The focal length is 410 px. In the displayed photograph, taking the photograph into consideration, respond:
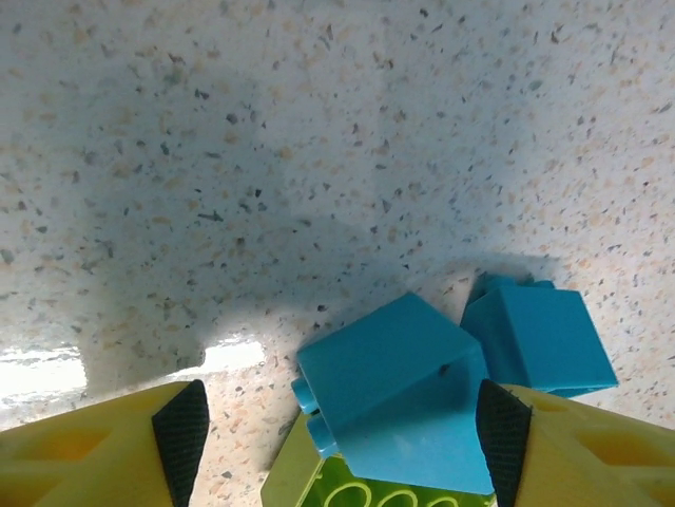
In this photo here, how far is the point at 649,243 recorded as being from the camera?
14.7 centimetres

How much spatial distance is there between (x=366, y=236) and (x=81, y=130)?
0.07 meters

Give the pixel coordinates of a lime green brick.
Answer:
(369, 494)

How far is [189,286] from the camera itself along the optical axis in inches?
3.89

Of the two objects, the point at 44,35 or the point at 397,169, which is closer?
the point at 44,35

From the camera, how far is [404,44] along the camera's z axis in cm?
9.8

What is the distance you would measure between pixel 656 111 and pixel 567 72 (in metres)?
0.04

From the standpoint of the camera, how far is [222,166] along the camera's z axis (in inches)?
3.67

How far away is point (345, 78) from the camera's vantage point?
0.10 meters

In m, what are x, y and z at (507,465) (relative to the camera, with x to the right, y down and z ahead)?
(0.033, 0.041, 0.078)

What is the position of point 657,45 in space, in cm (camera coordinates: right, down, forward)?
(9.6, -6.2, 12.2)

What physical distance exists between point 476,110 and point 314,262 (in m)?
0.06

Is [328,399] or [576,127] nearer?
[328,399]

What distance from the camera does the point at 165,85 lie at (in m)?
0.09

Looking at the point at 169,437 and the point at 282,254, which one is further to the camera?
the point at 282,254

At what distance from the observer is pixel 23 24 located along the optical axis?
0.07m

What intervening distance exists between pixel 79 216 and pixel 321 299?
0.196 feet

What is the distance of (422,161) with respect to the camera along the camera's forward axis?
0.357 ft

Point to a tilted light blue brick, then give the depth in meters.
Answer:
(390, 380), 0.092 meters
